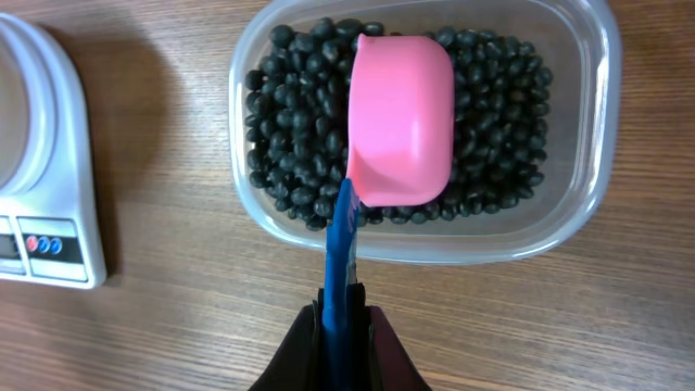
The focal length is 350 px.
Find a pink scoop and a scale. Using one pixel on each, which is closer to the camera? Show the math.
Pink scoop: pixel (402, 87), depth ≈ 12.4 cm
Scale: pixel (51, 253), depth ≈ 29.1 cm
Comparison: 12.4 < 29.1
Answer: pink scoop
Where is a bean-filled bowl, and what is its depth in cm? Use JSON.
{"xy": [503, 221], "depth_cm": 16.9}
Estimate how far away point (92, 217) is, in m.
0.281
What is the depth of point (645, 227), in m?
0.190
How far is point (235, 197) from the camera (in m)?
0.258
